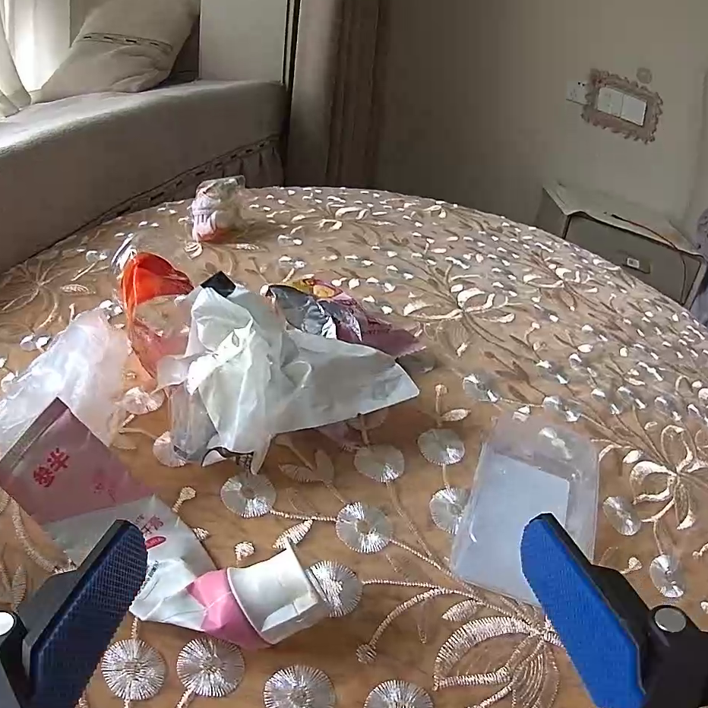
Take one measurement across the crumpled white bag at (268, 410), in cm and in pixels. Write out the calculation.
Physical span ≈ 5.9 cm
Opposite edges: (249, 453), (305, 333)
Span in pixels = √((305 - 249)² + (453 - 333)²) = 132 px
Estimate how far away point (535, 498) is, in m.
0.213
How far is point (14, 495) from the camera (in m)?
0.159
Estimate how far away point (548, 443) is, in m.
0.242
